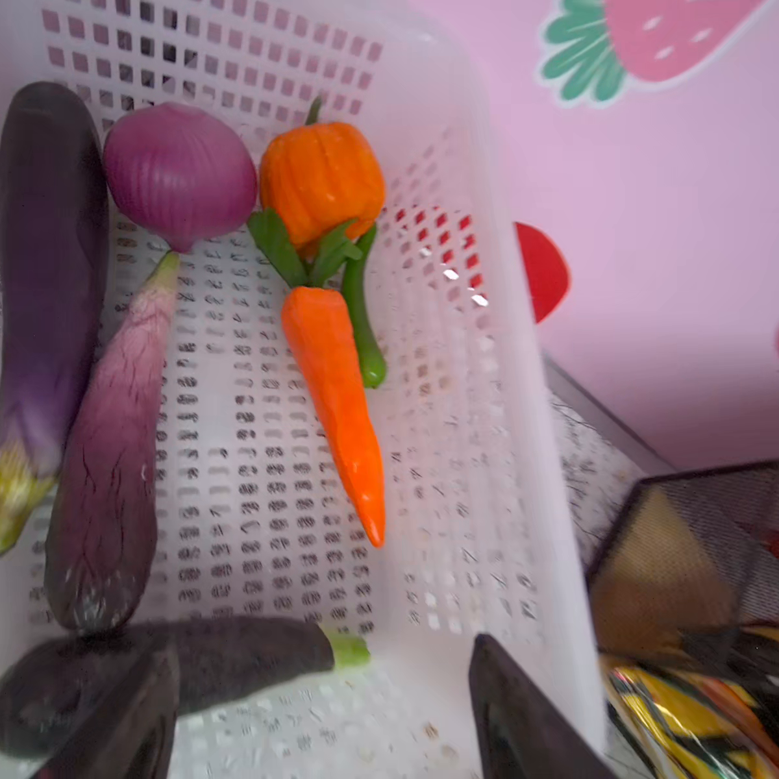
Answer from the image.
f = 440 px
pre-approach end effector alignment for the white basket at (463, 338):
Right by 2.9 inches, then up by 0.7 inches
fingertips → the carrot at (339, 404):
6.0 inches
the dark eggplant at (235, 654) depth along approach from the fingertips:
2.4 inches
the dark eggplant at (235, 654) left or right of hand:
Left
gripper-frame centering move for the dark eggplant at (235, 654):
Left by 1.5 inches, then down by 3.3 inches
